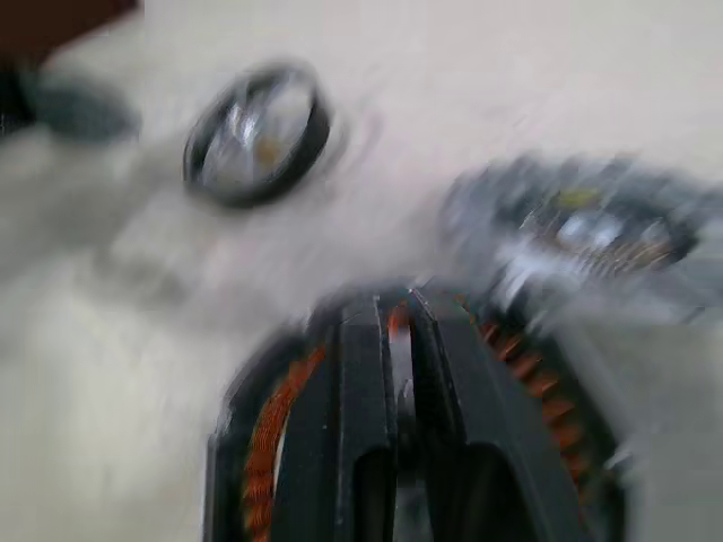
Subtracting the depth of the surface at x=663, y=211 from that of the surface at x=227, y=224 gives 8.9 centimeters.
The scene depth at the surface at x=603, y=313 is 11.4 centimeters.
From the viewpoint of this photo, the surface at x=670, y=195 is 14.1 centimeters away.
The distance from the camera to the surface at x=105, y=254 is 24.4 centimeters.
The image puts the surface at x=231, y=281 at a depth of 19.8 centimeters.
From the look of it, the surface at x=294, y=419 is 6.5 centimeters from the camera.
